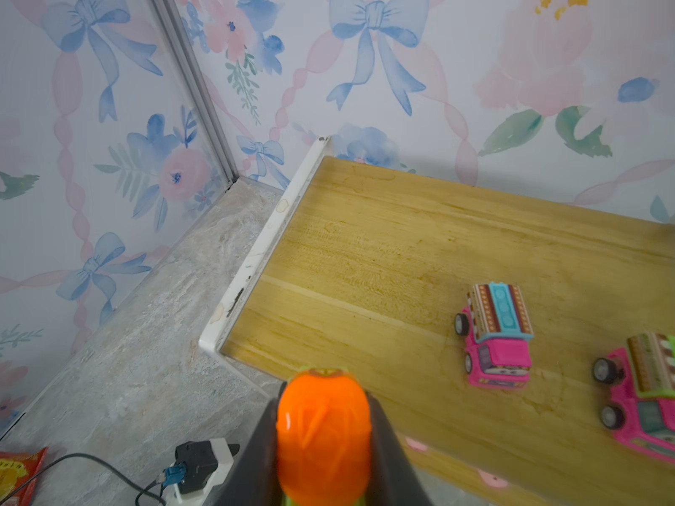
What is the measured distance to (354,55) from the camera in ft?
1.466

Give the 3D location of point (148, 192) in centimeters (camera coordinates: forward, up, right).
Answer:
(61.2, 12.7, -42.4)

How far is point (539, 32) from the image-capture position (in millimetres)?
342

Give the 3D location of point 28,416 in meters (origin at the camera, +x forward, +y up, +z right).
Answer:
(0.466, -0.269, -0.541)

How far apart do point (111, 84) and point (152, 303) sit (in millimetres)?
393

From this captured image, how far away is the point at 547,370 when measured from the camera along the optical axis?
176mm

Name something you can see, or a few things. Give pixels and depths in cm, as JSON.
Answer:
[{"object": "top board", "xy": [377, 263], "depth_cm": 21.9}]

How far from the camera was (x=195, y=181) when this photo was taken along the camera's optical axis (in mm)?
719

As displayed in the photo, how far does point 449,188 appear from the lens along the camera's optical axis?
258mm

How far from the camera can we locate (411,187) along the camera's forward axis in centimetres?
26.0

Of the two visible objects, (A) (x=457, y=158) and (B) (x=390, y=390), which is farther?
(A) (x=457, y=158)

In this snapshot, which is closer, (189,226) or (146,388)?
(146,388)

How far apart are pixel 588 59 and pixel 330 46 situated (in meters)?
0.334

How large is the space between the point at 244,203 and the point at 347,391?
2.335 feet

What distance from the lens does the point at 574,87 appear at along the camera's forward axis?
0.364 m

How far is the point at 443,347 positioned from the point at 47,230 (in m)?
0.635

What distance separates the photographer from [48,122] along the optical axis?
1.369 feet
